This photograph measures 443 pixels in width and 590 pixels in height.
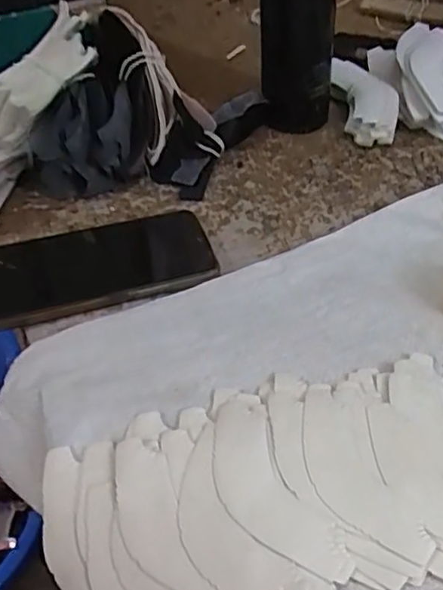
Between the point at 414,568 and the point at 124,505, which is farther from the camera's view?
the point at 124,505

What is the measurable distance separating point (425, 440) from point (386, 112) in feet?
1.126

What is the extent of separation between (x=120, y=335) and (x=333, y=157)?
275 millimetres

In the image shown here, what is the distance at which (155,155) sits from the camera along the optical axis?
1.732 ft

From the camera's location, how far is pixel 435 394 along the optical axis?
1.173 feet

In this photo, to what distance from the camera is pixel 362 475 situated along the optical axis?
31.5cm

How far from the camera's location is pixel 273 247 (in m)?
0.471

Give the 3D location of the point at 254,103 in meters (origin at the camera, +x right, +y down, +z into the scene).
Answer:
(0.033, -0.174, 0.572)

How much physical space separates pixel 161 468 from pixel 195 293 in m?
0.143

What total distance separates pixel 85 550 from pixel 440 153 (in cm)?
45.4

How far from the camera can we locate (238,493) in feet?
1.027

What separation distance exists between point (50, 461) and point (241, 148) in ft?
1.125

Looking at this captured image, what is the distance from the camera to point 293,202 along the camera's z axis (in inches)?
20.16

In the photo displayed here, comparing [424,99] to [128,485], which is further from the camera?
[424,99]

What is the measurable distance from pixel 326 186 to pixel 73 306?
240mm

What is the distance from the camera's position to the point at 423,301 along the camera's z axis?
1.354 ft

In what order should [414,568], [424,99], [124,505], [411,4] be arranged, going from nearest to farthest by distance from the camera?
[414,568], [124,505], [424,99], [411,4]

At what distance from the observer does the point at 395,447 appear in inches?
12.72

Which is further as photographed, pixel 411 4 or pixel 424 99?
pixel 411 4

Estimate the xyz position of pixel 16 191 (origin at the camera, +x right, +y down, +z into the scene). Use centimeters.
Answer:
(-16.2, -8.1, 52.4)

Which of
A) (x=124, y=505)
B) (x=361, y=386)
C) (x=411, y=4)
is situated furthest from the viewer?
(x=411, y=4)

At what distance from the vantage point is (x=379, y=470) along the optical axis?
0.315 m

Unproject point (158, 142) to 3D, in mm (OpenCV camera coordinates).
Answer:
(-49, -126, 530)
